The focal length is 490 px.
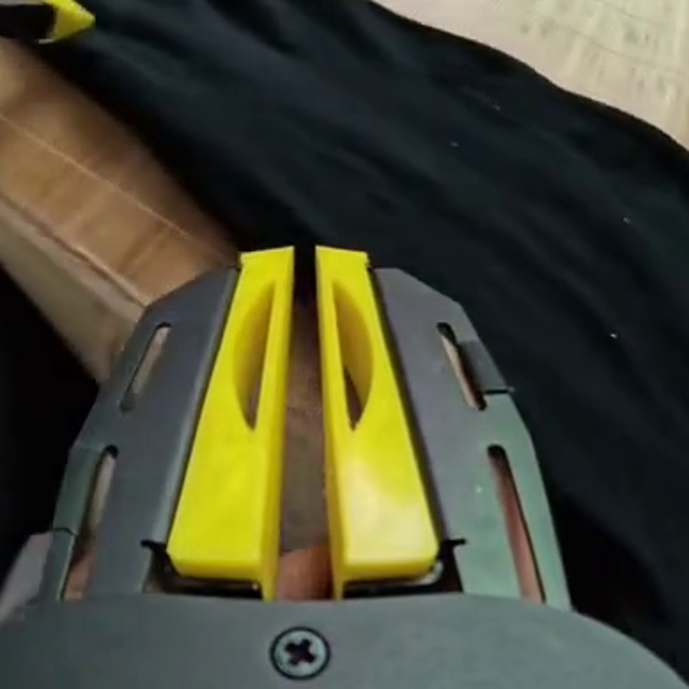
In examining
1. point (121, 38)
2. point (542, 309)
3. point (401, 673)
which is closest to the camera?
point (401, 673)

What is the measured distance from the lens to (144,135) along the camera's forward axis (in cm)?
26.6

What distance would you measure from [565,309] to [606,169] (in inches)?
4.05

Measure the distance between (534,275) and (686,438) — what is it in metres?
0.115

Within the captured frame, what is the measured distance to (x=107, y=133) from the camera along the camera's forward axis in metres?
0.272

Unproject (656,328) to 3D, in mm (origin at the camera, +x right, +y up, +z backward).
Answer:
(164, 4, -232)

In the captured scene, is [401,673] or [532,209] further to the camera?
[532,209]

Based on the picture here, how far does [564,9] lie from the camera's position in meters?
0.332

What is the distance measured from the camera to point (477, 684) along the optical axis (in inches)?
1.85

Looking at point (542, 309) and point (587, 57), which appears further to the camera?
point (587, 57)

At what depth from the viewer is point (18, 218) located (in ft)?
0.843

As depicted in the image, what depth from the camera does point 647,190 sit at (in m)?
0.256

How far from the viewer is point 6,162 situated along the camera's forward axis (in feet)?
0.876

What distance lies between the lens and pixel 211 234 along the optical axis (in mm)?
251

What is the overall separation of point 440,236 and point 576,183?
0.096m

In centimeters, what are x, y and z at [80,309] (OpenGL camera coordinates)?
(-15.6, 1.8, -26.5)

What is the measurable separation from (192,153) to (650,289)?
0.263 meters

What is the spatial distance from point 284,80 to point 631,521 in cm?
30.6

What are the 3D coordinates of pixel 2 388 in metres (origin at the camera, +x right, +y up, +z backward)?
(-0.209, -0.033, -0.260)

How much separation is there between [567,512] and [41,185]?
1.116ft

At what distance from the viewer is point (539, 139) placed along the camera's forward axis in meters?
0.271

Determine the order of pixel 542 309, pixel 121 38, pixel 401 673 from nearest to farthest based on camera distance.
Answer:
pixel 401 673 < pixel 542 309 < pixel 121 38

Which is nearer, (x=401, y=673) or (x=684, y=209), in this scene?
(x=401, y=673)
